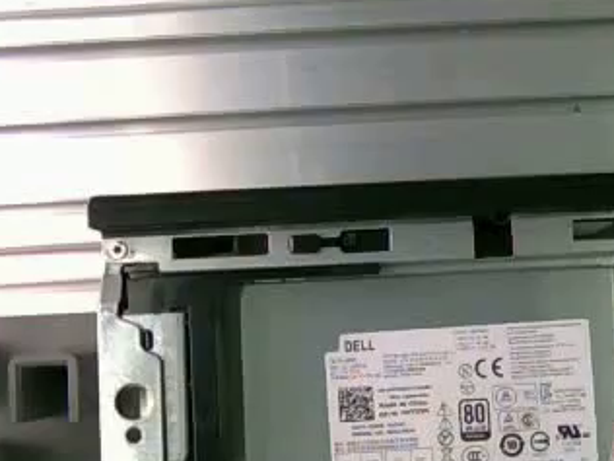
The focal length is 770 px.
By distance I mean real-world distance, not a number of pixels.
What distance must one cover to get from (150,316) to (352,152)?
0.196m

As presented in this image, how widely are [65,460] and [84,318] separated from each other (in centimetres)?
6.9

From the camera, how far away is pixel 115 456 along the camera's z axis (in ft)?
0.695

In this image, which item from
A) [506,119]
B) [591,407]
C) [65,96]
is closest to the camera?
[591,407]

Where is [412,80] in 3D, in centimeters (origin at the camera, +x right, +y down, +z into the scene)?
(5.4, -7.5, 39.2)

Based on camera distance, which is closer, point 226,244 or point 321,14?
point 226,244

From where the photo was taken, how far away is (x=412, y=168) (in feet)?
1.267

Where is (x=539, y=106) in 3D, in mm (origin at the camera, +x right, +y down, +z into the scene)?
(117, -63, 382)

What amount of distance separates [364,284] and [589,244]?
65 millimetres

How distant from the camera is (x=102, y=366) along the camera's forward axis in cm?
21.6

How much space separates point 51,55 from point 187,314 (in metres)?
0.246

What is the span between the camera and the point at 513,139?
0.382 metres

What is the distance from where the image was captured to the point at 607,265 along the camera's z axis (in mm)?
214

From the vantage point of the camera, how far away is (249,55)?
404mm

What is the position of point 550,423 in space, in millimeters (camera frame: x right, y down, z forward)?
(70, 55, 211)

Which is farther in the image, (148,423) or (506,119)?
(506,119)

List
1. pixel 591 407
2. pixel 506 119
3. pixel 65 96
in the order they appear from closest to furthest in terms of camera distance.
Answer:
pixel 591 407, pixel 506 119, pixel 65 96

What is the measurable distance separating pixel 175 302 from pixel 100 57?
232 mm

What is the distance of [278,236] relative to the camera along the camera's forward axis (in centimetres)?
21.9

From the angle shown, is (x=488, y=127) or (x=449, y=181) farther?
(x=488, y=127)

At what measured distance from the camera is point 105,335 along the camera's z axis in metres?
0.217

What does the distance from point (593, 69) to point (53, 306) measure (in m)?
0.295

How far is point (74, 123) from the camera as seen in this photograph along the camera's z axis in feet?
1.350
